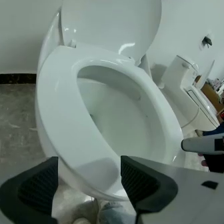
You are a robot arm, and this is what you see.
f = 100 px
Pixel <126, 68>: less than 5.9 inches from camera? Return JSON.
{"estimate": false}

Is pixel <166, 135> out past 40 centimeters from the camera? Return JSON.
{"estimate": false}

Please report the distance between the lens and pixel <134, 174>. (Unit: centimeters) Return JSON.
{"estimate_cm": 7.5}

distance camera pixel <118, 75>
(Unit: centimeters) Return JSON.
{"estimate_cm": 35.2}

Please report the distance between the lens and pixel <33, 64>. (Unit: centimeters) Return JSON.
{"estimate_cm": 50.9}

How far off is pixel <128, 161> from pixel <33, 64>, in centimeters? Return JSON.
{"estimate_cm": 77.8}

